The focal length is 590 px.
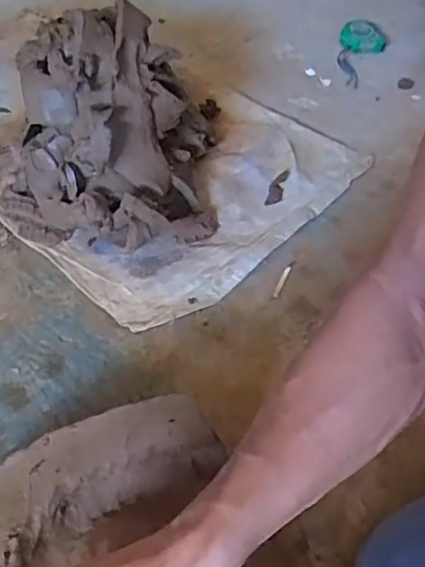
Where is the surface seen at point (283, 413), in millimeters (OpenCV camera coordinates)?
(43, 80, 373)

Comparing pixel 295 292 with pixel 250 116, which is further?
pixel 250 116

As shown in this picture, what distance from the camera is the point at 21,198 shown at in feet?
2.396

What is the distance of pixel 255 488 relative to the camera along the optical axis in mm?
343

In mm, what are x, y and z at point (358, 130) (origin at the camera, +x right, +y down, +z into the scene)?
(216, -229, 905)

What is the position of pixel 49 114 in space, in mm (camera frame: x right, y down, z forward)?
(-186, -193, 656)

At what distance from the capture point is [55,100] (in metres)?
0.647

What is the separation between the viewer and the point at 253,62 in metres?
1.012

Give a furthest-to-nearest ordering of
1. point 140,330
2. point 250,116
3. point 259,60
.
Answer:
point 259,60
point 250,116
point 140,330

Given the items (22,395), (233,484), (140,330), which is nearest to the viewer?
(233,484)

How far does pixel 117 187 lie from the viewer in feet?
2.246

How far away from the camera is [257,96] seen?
36.96 inches

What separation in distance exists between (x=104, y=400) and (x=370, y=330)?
0.287m

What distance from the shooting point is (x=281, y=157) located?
0.841 m

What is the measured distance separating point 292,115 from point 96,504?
2.161ft

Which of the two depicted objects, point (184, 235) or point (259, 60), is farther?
point (259, 60)

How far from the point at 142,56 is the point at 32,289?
11.52 inches

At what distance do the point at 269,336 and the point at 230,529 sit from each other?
0.324m

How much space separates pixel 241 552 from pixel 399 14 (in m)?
1.142

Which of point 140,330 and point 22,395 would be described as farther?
point 140,330

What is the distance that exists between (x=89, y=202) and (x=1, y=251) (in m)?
0.130

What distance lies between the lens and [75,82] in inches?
24.62

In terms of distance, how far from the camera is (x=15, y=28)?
3.277ft
